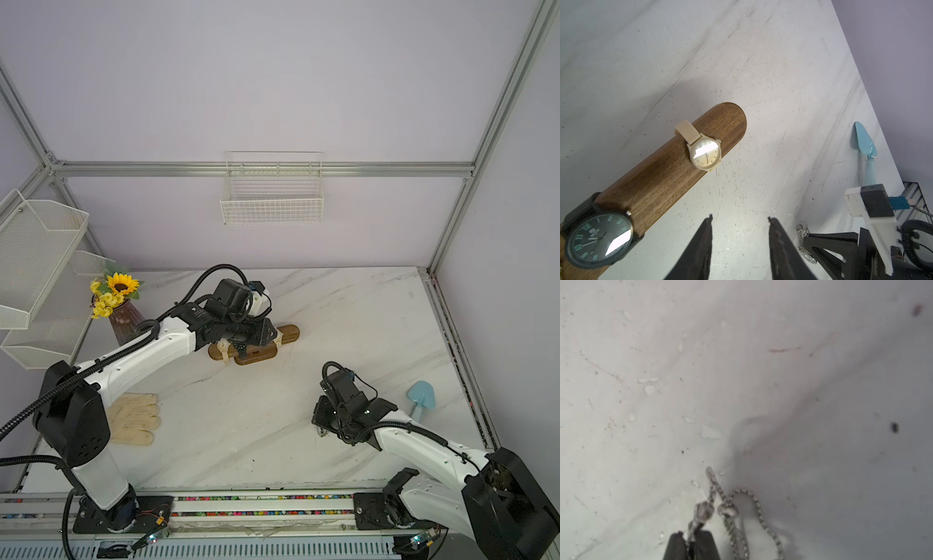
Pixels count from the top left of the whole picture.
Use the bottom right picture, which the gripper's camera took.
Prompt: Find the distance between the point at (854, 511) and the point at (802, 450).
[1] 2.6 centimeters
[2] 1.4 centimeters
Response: [1] 2.6 centimeters

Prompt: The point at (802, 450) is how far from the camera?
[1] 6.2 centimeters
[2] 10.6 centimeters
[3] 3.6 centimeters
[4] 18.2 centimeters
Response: [2] 10.6 centimeters

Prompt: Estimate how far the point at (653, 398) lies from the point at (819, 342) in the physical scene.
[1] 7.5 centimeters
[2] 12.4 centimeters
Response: [1] 7.5 centimeters

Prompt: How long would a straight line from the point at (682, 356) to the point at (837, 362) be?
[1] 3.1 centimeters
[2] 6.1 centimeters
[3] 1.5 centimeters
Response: [2] 6.1 centimeters

